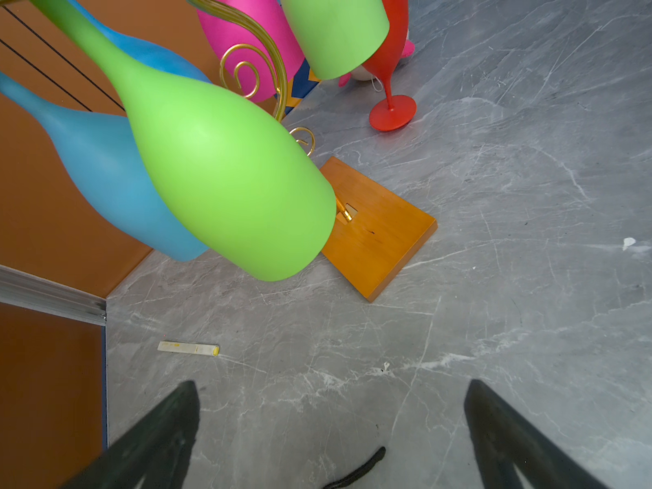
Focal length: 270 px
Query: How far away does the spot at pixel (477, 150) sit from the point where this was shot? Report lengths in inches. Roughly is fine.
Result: 14 inches
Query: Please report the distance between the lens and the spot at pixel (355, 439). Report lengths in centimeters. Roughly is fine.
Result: 28 centimeters
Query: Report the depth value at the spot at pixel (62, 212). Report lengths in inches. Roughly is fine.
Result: 21 inches
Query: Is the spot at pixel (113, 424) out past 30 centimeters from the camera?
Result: Yes
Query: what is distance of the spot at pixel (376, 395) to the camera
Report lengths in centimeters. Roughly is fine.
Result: 29 centimeters
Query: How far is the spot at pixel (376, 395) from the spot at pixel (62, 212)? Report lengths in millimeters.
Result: 644 millimeters
